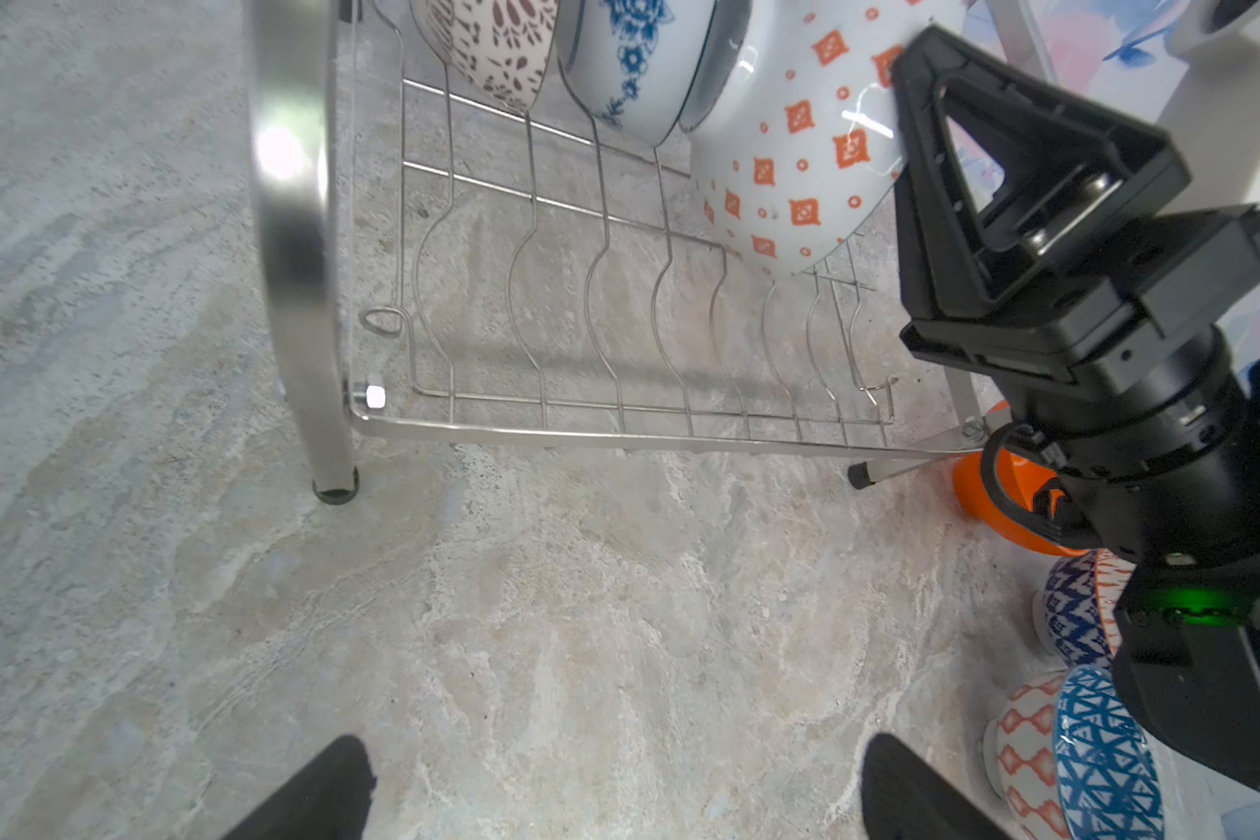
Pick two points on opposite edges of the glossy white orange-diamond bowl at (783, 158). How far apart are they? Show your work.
Actual size ≈ 6.3 cm
Edges: (730, 71), (899, 153)
Size in the image = √((899 − 730)² + (153 − 71)²) = 188 px
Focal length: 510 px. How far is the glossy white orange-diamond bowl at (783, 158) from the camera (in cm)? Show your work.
Depth = focal length × actual size / size in the image = 510 × 6.3 / 188 = 17.1 cm
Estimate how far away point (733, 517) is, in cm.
28.7
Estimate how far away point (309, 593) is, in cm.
18.5
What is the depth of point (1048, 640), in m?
0.387
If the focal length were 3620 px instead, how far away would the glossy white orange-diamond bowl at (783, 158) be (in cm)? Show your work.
Depth = focal length × actual size / size in the image = 3620 × 6.3 / 188 = 121.3 cm
